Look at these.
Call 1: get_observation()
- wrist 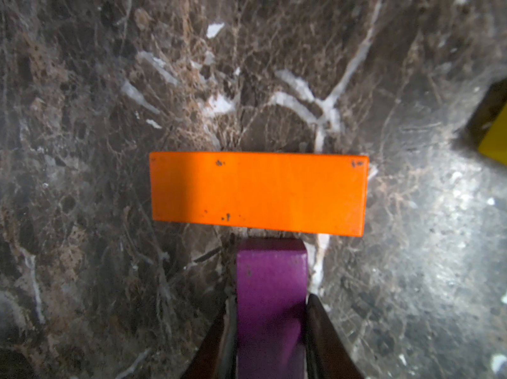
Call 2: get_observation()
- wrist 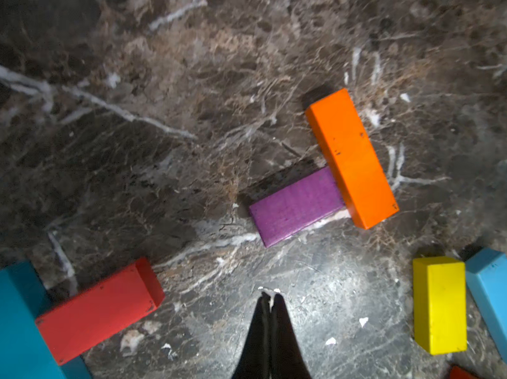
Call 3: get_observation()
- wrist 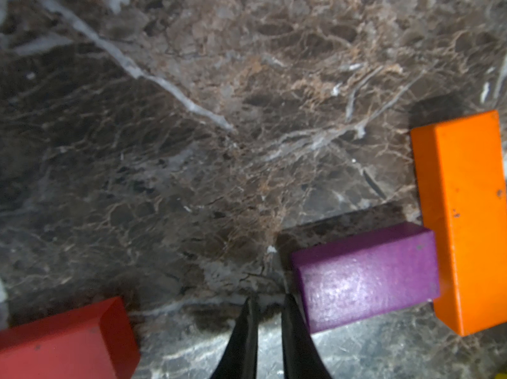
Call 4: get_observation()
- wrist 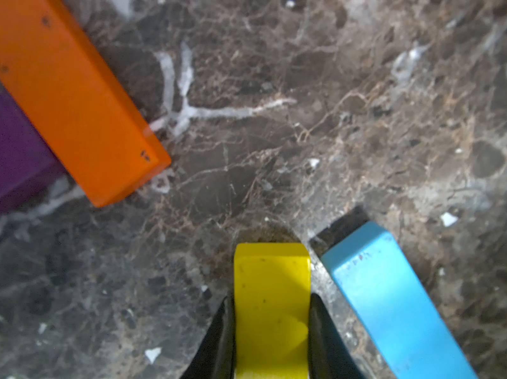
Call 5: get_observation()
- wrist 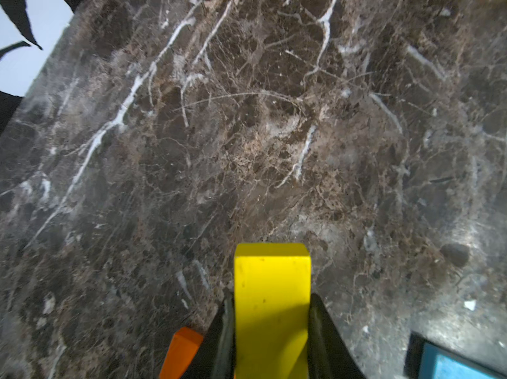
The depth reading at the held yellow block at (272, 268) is 8.2 cm.
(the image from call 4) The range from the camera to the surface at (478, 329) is 9.9 cm.
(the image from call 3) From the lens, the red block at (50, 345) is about 8.1 cm away.
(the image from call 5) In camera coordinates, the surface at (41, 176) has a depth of 23.9 cm.
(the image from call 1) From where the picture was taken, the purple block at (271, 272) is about 8.5 cm away.
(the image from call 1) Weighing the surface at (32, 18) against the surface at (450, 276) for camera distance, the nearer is the surface at (450, 276).
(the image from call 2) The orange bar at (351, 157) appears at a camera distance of 14.0 cm.
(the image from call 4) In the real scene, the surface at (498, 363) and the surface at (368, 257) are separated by 9.8 cm, point to point.
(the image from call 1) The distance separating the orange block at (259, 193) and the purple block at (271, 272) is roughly 3.0 cm.
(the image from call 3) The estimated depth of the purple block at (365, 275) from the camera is 8.4 cm.
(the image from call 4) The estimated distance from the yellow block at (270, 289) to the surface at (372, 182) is 6.2 cm.
